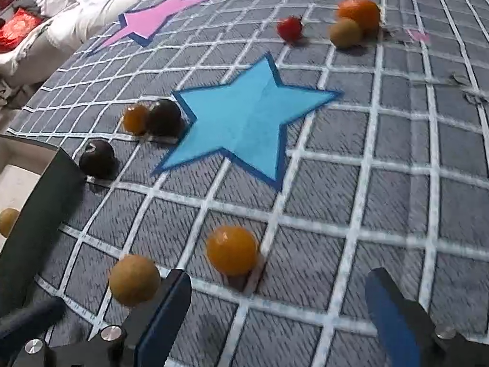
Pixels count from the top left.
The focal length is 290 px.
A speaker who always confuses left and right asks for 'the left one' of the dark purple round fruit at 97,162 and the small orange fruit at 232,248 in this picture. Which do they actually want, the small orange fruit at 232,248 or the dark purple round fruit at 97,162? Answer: The small orange fruit
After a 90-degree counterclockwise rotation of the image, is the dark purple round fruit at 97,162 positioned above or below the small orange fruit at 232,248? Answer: Below
